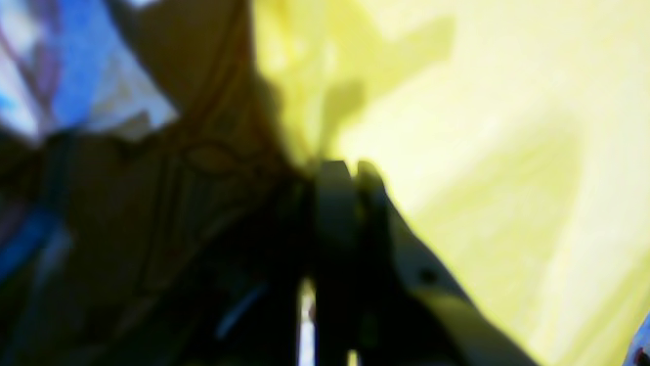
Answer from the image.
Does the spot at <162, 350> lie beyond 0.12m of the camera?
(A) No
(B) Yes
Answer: (A)
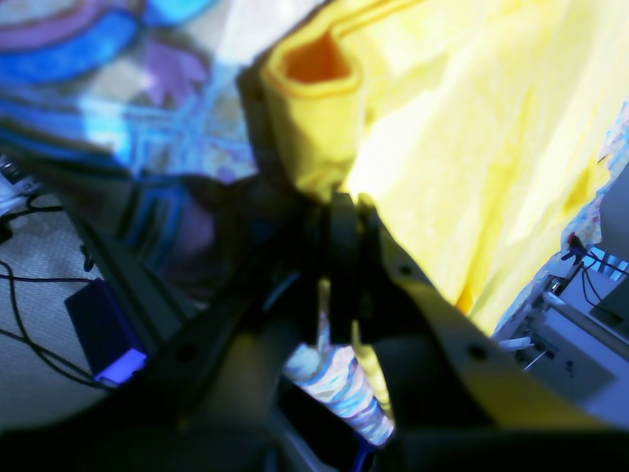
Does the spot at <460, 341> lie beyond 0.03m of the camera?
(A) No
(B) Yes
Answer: (B)
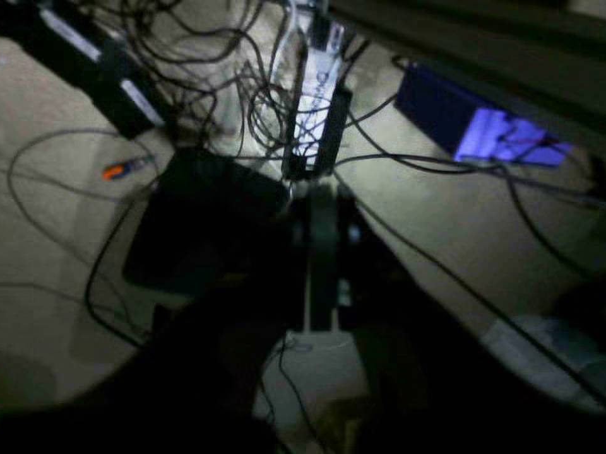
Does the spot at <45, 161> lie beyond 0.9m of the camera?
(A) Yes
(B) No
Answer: (B)
